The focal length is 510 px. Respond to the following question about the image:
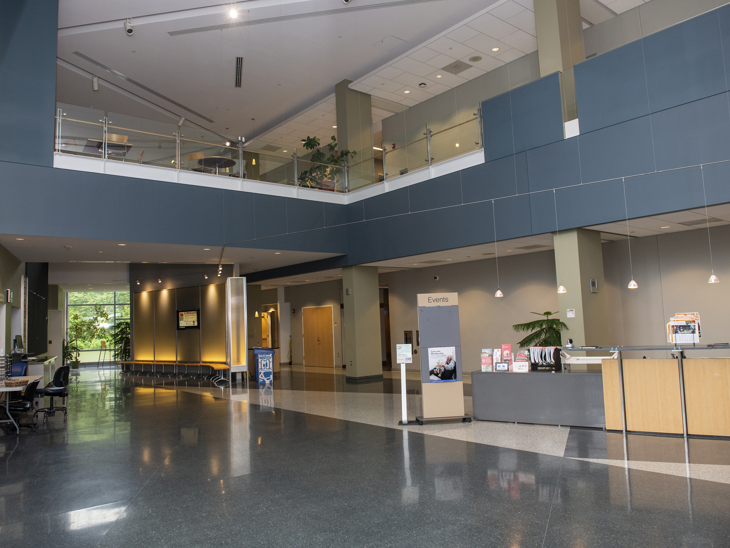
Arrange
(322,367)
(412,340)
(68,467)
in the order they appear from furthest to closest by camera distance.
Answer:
(322,367)
(412,340)
(68,467)

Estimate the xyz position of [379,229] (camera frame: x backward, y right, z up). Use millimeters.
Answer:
(-12854, 371, 1126)

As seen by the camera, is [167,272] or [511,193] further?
[167,272]

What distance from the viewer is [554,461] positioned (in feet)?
17.6

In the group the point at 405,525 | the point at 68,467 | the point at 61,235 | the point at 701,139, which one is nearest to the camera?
the point at 405,525

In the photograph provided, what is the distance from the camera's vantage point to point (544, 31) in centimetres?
991

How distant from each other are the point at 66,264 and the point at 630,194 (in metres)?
17.1

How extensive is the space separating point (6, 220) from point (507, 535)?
955 cm

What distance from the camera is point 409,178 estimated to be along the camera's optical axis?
12140 millimetres

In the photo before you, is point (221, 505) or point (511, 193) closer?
point (221, 505)

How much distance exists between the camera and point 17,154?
9.09 metres

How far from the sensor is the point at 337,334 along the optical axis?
1796 cm

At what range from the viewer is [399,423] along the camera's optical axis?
7.62m

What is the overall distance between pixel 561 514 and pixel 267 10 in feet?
36.8

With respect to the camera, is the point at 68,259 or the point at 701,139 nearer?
the point at 701,139

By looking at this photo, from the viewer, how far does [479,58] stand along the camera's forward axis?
12.9 m

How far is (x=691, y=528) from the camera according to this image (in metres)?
3.55

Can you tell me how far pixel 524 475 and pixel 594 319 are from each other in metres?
5.04

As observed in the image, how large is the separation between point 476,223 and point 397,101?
21.6 ft

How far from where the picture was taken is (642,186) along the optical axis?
816 cm

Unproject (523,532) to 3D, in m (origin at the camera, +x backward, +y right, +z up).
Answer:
(-3.51, 1.09, -1.78)

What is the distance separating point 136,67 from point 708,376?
14.3 metres

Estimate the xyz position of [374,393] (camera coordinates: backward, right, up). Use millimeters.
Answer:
(-11144, 191, -2623)
